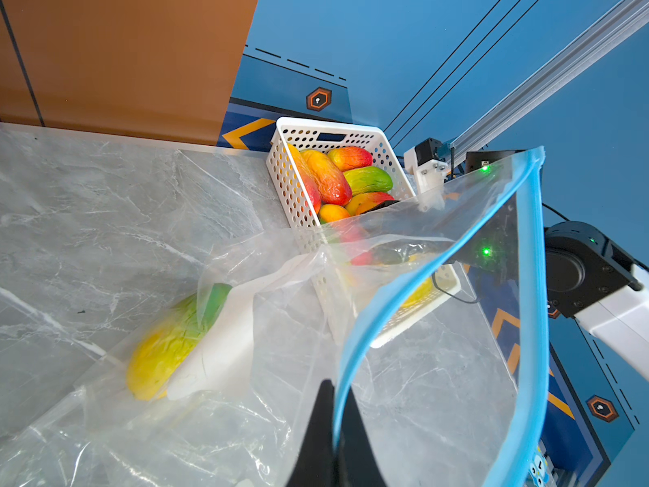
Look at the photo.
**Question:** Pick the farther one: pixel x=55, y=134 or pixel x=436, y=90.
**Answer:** pixel x=436, y=90

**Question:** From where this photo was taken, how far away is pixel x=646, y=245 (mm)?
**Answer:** 457

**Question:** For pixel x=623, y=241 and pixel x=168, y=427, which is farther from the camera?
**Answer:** pixel x=623, y=241

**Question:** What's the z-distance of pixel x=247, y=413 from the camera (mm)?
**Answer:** 324

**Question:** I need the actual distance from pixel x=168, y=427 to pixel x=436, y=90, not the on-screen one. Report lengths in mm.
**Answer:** 626

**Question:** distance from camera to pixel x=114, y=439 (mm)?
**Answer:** 263

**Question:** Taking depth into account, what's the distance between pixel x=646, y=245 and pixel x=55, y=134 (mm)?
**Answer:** 908

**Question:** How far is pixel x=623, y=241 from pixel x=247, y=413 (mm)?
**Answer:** 691

